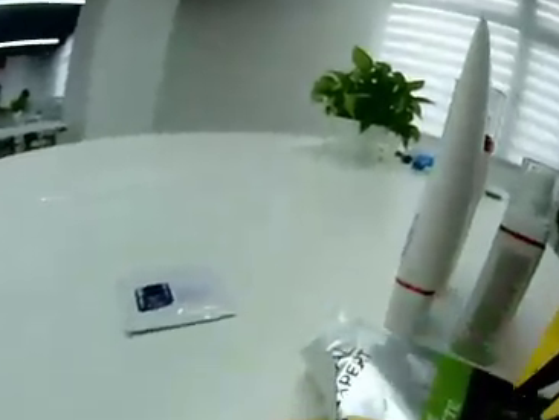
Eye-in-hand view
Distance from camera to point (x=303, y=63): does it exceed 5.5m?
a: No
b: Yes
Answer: a
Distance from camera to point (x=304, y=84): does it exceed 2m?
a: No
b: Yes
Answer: b
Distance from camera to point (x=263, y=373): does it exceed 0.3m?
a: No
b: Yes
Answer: a
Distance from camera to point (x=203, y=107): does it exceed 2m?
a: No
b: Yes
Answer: b
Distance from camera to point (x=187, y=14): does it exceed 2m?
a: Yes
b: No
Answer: a
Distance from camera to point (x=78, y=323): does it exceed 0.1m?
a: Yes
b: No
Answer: a
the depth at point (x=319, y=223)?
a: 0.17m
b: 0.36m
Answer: b
